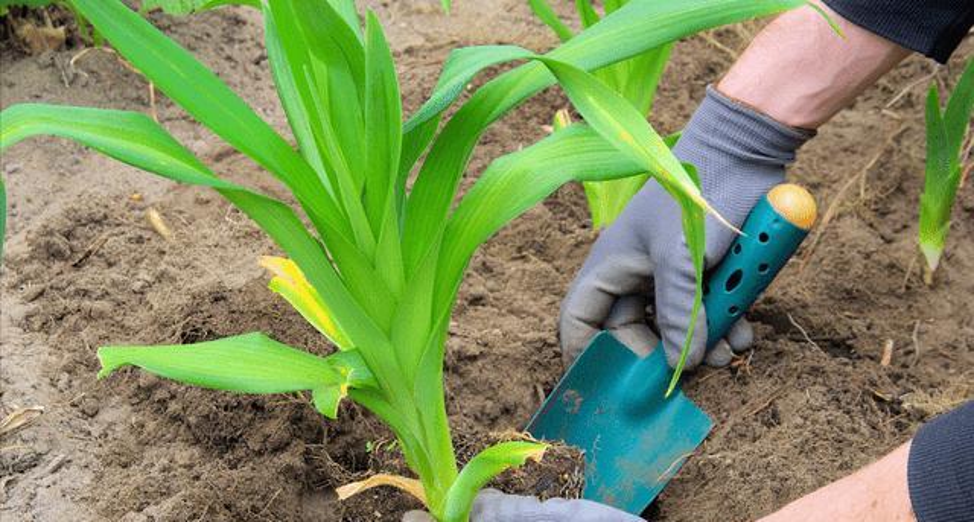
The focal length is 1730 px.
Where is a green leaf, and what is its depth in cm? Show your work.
Pixel: (247, 367)
Edges: (98, 355), (375, 382)
Size in the image = sqrt((375 - 98)^2 + (382 - 355)^2) = 278 px
Actual size: about 15.5 cm
Depth = focal length * actual size / size in the image = 1730 * 15.5 / 278 = 96.5 cm
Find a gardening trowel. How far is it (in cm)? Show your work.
Pixel: (636, 385)
Edges: (585, 495), (804, 190)
Size in the image = sqrt((804 - 585)^2 + (495 - 190)^2) = 375 px
Actual size: about 25.4 cm
Depth = focal length * actual size / size in the image = 1730 * 25.4 / 375 = 117.2 cm
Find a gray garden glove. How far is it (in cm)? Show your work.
Pixel: (662, 248)
Edges: (568, 364), (763, 114)
Size in the image = sqrt((763 - 568)^2 + (364 - 114)^2) = 317 px
Actual size: about 21.8 cm
Depth = focal length * actual size / size in the image = 1730 * 21.8 / 317 = 119.0 cm
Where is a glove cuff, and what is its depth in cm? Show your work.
Pixel: (746, 130)
Edges: (696, 111), (796, 149)
Size in the image = sqrt((796 - 696)^2 + (149 - 111)^2) = 107 px
Actual size: about 7.4 cm
Depth = focal length * actual size / size in the image = 1730 * 7.4 / 107 = 119.6 cm
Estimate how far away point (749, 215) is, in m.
1.169
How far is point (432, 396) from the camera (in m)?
1.022
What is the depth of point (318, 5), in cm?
86.9
